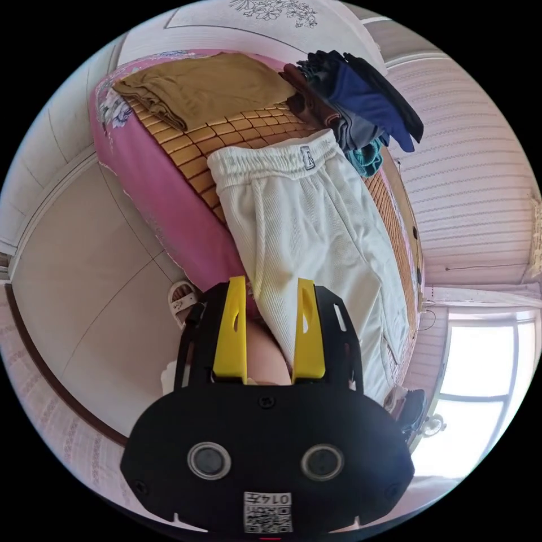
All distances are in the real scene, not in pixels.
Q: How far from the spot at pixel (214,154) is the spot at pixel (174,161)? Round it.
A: It's about 6 cm.
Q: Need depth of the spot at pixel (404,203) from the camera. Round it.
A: Approximately 107 cm.
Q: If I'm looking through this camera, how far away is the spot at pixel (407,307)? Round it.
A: About 84 cm from the camera.
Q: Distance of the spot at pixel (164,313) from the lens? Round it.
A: The spot at pixel (164,313) sits about 59 cm away.
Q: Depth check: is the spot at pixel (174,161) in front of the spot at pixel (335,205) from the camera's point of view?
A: yes
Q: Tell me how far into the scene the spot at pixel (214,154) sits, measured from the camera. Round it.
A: Close to 16 cm.
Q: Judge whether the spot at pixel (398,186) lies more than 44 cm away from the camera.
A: yes
